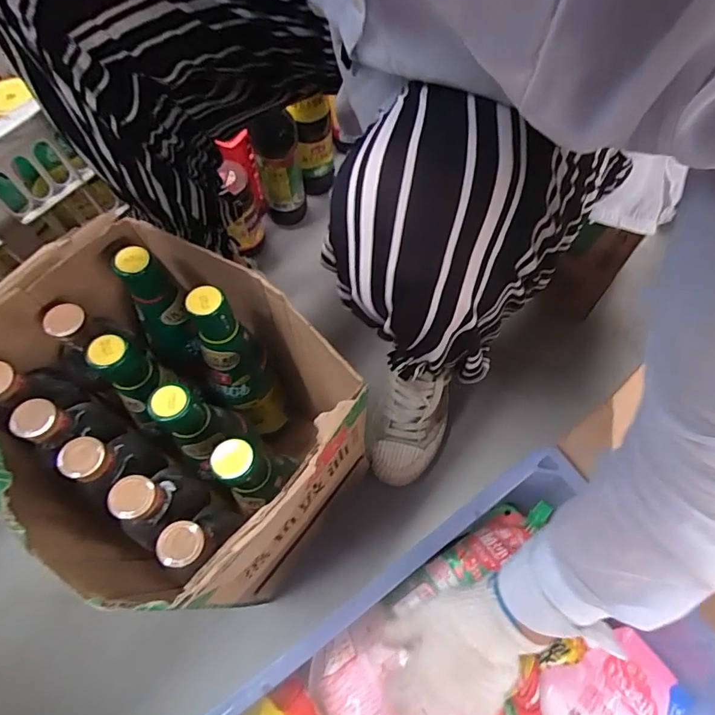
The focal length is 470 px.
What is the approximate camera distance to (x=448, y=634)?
1.138 ft

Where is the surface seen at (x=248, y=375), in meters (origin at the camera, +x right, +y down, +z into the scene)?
(-0.105, 0.021, 0.486)

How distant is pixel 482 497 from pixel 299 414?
26.4cm

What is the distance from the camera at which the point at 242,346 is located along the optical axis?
46.5 cm

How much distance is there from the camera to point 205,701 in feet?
1.647

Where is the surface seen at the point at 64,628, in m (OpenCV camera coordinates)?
(-0.331, 0.314, 0.559)

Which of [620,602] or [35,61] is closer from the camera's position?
[620,602]

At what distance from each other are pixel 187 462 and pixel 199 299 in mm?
152

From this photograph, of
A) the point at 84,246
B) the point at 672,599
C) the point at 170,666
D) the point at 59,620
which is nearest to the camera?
the point at 672,599

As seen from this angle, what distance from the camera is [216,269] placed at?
17.44 inches

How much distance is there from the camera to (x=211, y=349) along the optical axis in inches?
17.52

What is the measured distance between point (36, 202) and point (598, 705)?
0.760 m

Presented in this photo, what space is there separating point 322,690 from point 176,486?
0.245 meters

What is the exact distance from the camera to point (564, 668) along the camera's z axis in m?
0.434

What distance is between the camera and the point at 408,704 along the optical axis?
1.247ft

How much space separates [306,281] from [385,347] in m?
0.154

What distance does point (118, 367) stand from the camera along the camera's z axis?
389 mm

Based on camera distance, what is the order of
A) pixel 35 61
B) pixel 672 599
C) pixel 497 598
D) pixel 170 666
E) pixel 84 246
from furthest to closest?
1. pixel 170 666
2. pixel 84 246
3. pixel 35 61
4. pixel 497 598
5. pixel 672 599

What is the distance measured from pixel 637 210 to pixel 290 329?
0.301 meters

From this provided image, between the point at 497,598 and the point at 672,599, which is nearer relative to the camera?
the point at 672,599

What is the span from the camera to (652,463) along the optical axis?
230 mm

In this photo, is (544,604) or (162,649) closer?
(544,604)

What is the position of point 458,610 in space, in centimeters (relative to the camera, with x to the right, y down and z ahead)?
(8.1, 20.2, 35.2)
